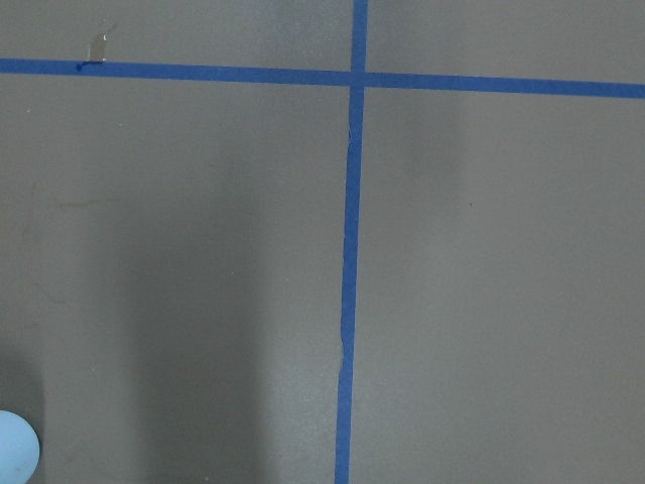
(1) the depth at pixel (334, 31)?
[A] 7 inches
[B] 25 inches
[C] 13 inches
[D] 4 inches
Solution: [C] 13 inches
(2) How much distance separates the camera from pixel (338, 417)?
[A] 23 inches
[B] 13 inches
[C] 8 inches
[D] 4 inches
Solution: [B] 13 inches
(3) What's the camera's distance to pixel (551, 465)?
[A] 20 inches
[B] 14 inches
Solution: [B] 14 inches
